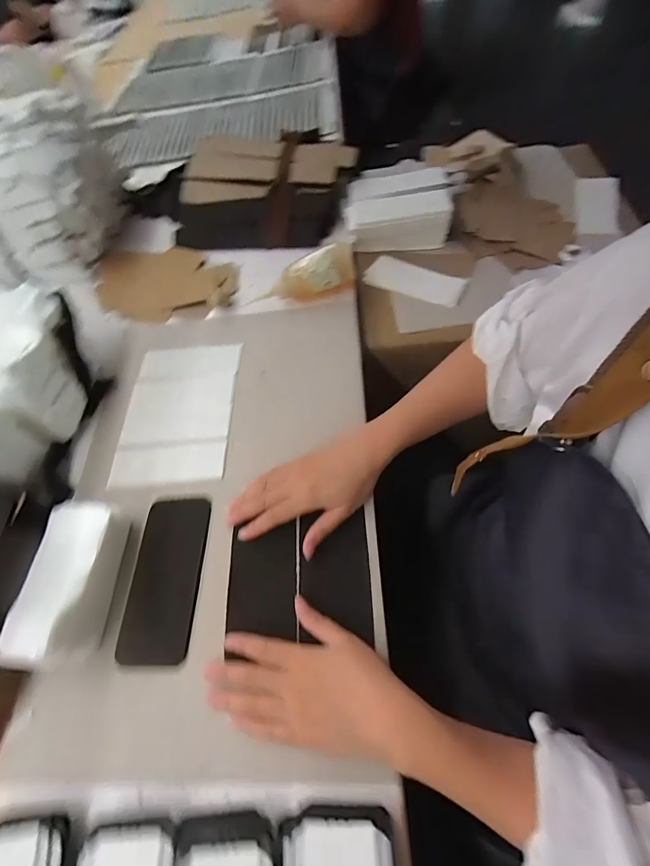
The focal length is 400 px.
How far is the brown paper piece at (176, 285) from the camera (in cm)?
67.5
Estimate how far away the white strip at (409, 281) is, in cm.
62.8
